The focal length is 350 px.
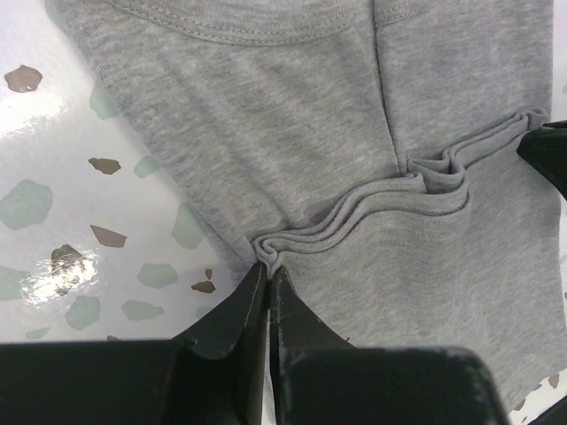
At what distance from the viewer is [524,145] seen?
0.182 meters

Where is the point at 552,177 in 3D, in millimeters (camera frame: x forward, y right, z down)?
(174, 134, -19)

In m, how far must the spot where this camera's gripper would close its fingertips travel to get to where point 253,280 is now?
0.028

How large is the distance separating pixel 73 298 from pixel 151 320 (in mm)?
32

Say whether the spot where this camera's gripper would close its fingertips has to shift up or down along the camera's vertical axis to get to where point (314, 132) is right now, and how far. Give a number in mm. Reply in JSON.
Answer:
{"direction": "up", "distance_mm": 60}

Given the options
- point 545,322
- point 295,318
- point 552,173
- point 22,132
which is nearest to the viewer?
point 295,318

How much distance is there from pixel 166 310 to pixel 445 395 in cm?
14.1

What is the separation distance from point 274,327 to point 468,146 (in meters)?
0.143

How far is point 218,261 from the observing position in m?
0.153

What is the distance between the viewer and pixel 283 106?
13.9 centimetres

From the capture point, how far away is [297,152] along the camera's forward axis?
0.148 meters

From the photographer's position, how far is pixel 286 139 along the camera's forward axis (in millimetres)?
144

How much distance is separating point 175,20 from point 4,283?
0.374 feet

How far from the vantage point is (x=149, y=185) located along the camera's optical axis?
13.4 cm

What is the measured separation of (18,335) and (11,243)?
0.125 feet

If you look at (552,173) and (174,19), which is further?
(552,173)

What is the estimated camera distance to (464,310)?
0.205 m

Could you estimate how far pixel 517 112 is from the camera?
0.603 ft

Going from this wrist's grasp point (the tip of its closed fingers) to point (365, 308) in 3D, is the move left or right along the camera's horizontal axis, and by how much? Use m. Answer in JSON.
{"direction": "right", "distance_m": 0.048}

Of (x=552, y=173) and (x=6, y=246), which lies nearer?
(x=6, y=246)

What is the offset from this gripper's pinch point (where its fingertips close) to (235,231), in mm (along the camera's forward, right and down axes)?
(0, -15, -17)

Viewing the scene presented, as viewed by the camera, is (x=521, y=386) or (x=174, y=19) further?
(x=521, y=386)

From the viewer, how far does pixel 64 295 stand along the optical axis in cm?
13.4

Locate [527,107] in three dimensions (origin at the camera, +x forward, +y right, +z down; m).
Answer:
(0.187, 0.130, -0.059)

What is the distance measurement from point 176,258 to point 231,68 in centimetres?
8.0

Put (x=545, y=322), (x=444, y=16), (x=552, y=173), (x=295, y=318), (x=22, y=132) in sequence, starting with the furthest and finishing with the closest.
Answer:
1. (x=545, y=322)
2. (x=552, y=173)
3. (x=444, y=16)
4. (x=22, y=132)
5. (x=295, y=318)

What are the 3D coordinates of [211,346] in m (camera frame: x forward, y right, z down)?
(0.068, -0.015, 0.026)
